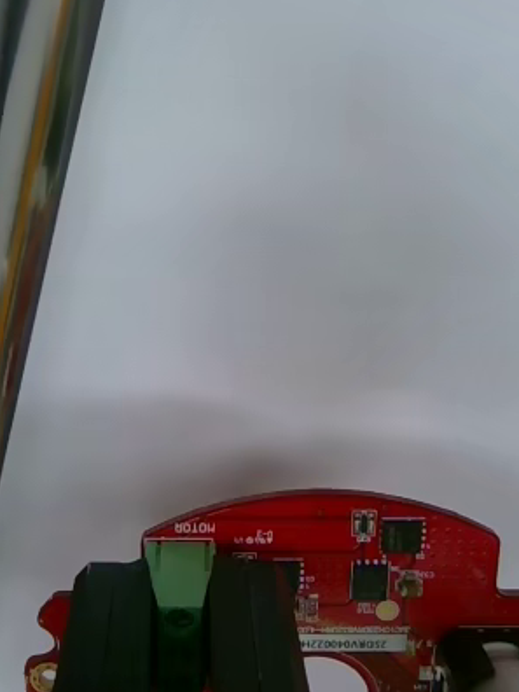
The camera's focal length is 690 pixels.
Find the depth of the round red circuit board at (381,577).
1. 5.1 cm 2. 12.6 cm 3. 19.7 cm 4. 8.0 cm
2.

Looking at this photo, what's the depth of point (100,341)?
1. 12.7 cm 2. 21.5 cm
1.

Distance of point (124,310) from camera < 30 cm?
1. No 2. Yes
2.

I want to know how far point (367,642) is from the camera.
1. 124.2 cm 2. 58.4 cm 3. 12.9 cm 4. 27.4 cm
3.

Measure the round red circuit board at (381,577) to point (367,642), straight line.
1.2 cm

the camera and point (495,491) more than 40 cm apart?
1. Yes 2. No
2.

